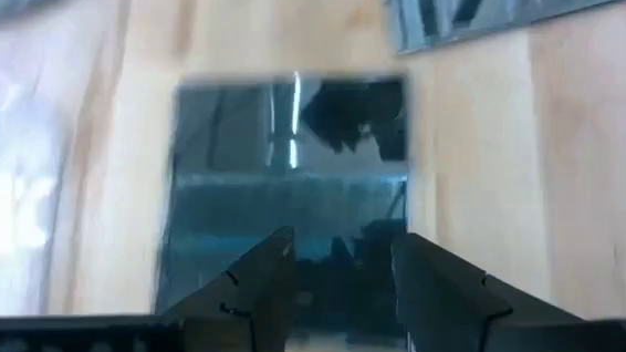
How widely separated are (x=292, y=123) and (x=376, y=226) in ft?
0.227

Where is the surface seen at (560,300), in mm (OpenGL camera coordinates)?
(110, -55, -157)

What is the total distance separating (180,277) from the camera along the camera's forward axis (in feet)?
0.602

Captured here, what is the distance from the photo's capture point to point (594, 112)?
0.557ft

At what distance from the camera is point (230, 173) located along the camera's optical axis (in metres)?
0.191

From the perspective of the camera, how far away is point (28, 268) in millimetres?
198

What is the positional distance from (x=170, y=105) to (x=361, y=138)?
0.361 ft

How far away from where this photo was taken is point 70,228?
19.9cm

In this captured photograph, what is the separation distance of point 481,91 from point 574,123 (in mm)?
45

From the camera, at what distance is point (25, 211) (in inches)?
8.09

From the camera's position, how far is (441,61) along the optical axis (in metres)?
0.185

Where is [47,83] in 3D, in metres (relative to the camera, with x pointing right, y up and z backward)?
(-0.166, 0.058, -0.222)

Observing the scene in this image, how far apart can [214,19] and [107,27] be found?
0.232ft

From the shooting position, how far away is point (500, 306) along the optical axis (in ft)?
0.200

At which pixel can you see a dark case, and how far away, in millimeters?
[287, 177], 185 millimeters
